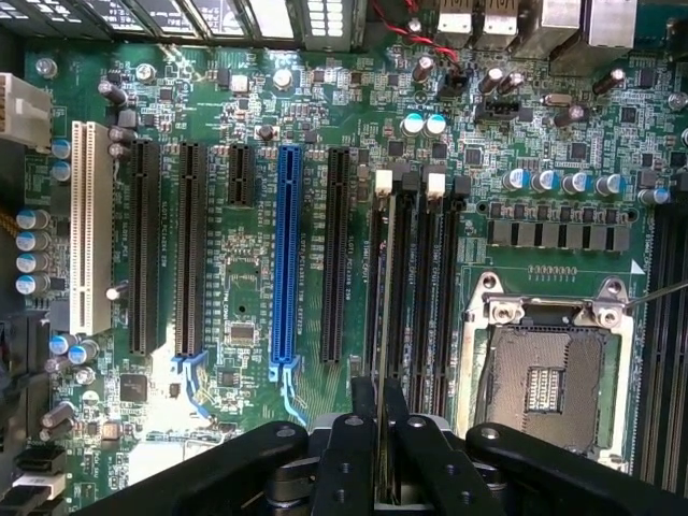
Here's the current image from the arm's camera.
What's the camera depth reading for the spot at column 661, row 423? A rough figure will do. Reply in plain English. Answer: The spot at column 661, row 423 is at a depth of 189mm.
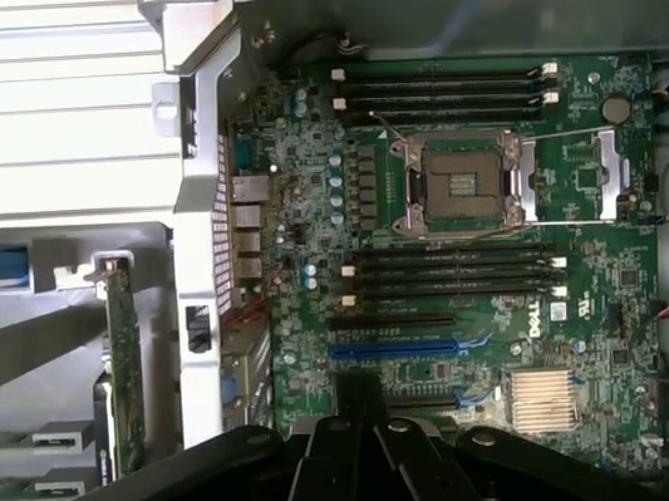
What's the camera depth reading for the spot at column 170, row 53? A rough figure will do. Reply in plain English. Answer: The spot at column 170, row 53 is at a depth of 209mm.
